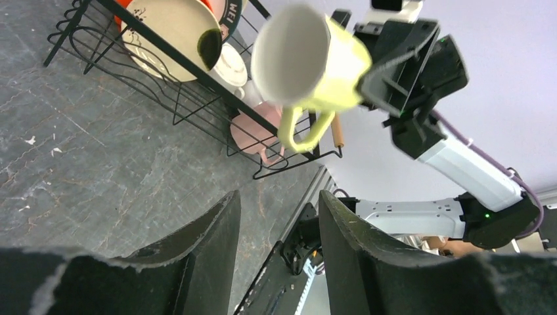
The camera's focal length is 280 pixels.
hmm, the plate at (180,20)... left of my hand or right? left
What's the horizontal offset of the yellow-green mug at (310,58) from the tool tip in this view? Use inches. right: 0.9 inches
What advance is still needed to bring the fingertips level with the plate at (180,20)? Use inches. 14.5 inches
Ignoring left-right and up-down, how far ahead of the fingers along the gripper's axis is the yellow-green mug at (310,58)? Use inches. 4.5 inches
